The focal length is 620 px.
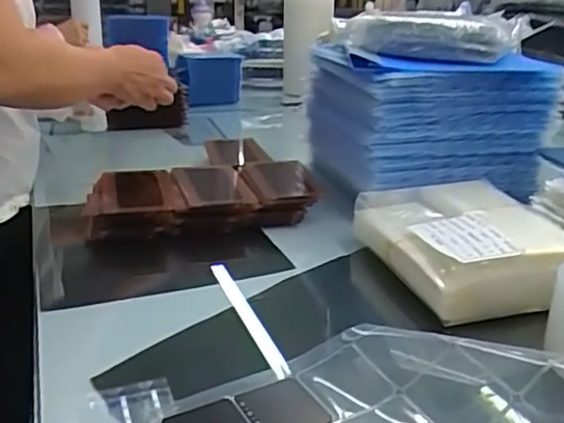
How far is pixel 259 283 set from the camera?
0.615 meters

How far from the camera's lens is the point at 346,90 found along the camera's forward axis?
77.4cm

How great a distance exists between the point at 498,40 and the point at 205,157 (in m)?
0.533

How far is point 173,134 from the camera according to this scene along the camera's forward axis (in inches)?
46.41

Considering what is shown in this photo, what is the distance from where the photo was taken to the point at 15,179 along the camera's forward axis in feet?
2.622

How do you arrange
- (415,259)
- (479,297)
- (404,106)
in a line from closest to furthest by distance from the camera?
1. (479,297)
2. (415,259)
3. (404,106)

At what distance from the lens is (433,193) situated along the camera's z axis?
69.8 cm

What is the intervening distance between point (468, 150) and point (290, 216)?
0.739ft

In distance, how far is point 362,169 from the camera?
73.4 centimetres

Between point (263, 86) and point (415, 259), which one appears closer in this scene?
point (415, 259)

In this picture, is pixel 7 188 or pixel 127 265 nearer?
pixel 127 265

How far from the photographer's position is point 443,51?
70.1 cm

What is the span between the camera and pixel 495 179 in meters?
0.762

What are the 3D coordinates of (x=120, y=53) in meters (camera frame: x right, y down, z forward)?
(-0.214, -0.210, 0.825)

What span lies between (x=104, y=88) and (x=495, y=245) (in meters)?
0.547

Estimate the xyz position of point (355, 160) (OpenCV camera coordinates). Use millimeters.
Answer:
(89, -63, 754)

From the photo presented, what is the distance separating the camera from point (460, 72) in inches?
27.12

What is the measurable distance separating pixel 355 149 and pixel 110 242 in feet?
1.000

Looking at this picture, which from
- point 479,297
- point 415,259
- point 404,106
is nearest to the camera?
point 479,297

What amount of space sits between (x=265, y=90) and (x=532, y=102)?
0.984 meters

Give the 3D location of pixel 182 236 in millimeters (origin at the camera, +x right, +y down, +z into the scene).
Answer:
(-112, 29, 703)

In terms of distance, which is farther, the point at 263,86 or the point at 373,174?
the point at 263,86

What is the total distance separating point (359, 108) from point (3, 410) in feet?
2.133
